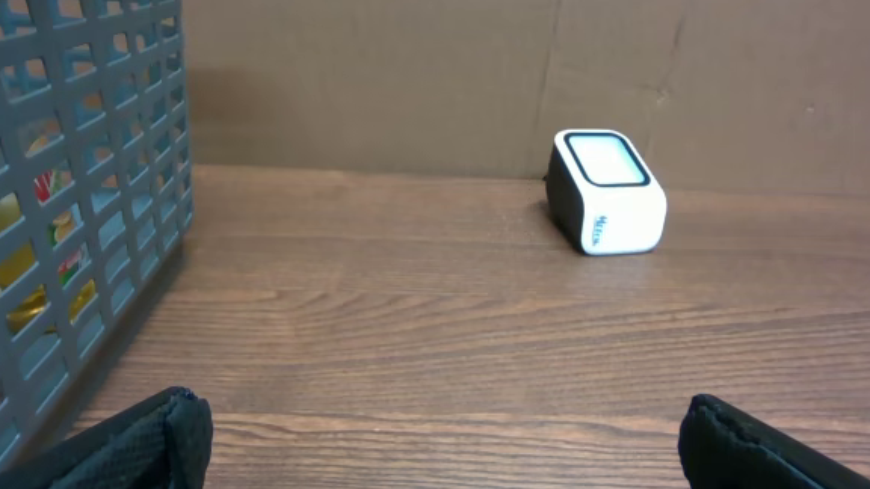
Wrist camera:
Gripper-to-basket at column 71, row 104 alignment offset, please.
16.7 cm to the left, then 3.1 cm up

Camera distance of the basket?
22.0 cm

